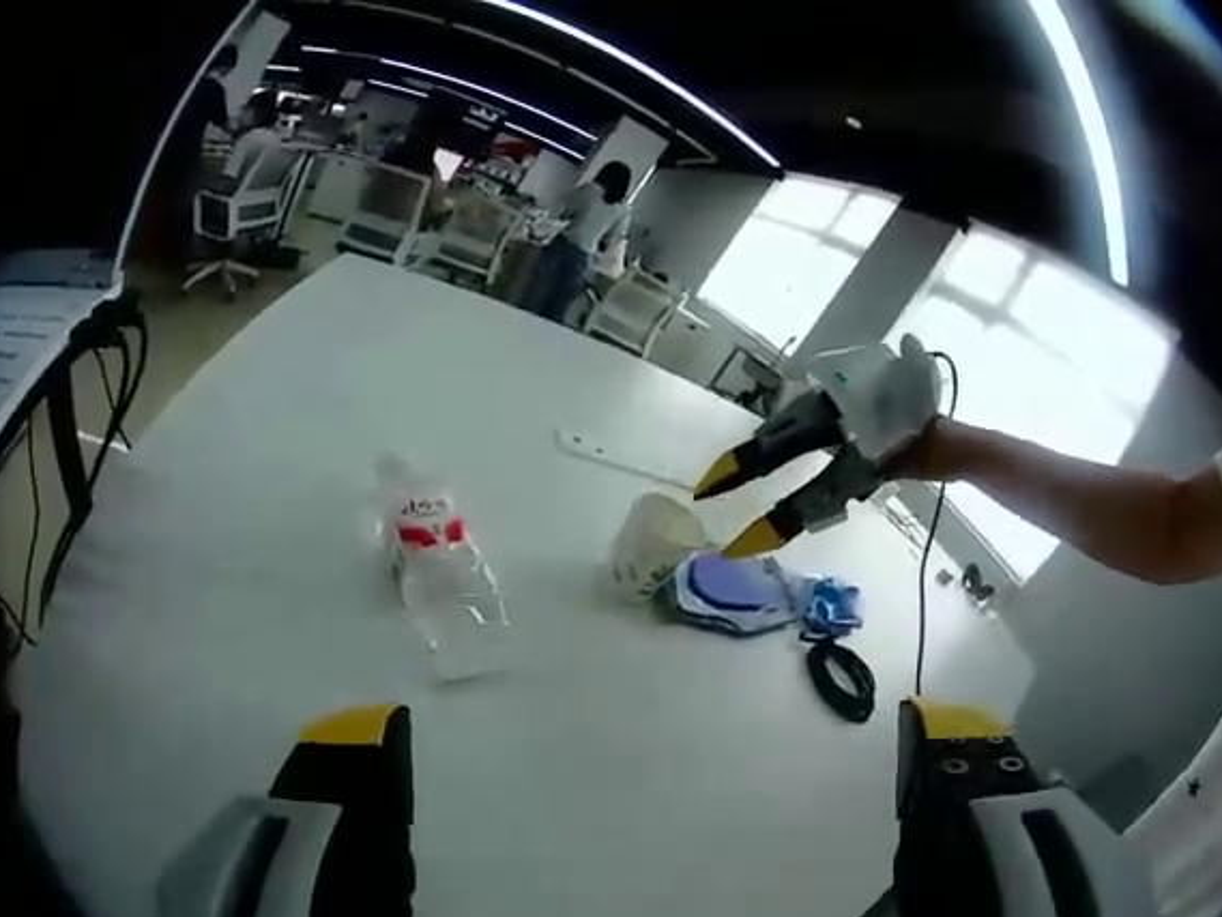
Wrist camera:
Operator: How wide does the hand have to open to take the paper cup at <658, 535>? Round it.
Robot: I'd estimate 2 in.
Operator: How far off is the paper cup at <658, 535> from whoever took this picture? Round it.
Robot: Close to 14 in.
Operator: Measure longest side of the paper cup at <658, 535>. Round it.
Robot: My estimate is 3 in.
